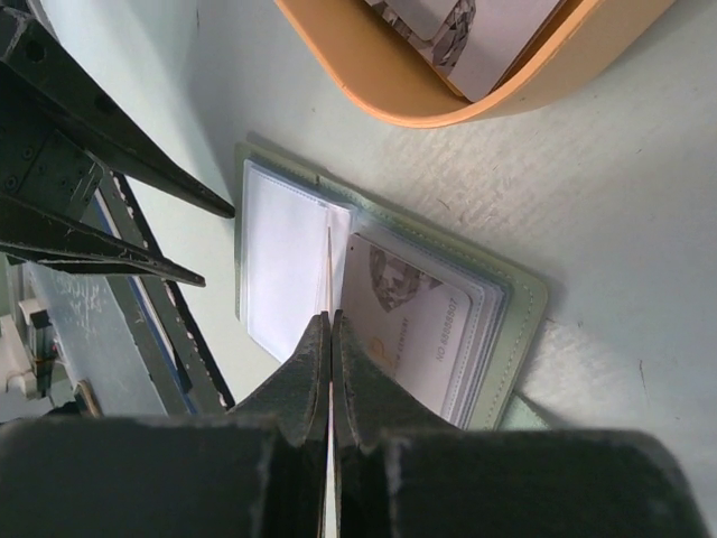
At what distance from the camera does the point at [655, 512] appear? Looks like 30 millimeters.
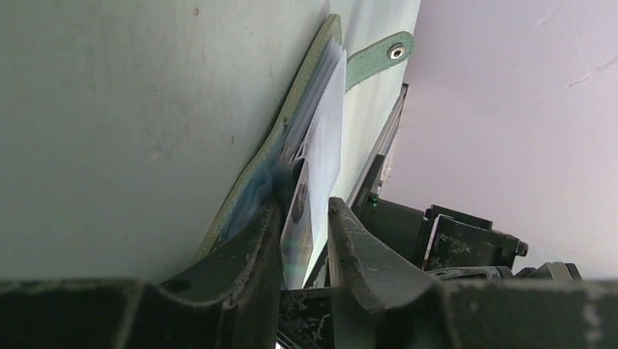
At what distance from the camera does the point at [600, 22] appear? Looks like 541 millimeters.
